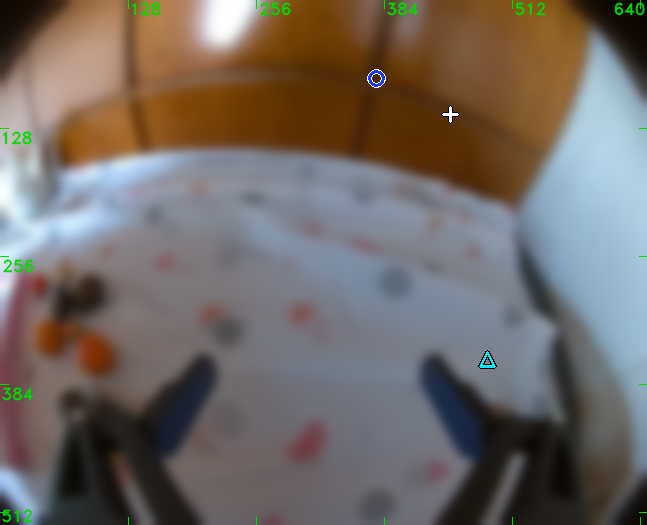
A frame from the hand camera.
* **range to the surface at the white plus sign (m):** 0.280
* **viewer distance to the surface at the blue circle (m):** 0.254
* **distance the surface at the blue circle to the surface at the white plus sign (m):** 0.128
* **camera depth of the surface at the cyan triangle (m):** 0.208
